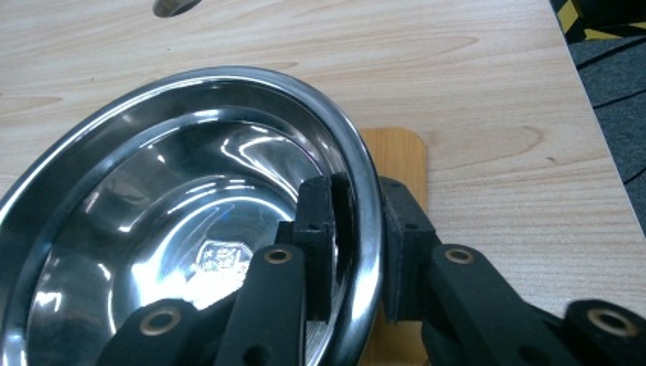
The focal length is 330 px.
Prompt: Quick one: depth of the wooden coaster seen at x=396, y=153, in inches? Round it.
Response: 6 inches from the camera.

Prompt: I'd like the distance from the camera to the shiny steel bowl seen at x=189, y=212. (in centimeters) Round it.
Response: Around 14 centimeters.

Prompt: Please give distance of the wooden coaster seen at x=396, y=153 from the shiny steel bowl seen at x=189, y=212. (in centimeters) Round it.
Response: That's roughly 9 centimeters.

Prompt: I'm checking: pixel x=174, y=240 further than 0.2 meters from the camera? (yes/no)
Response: no

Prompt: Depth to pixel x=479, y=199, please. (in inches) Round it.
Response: The camera is 5 inches from pixel x=479, y=199.

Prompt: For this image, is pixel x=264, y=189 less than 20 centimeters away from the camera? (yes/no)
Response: yes

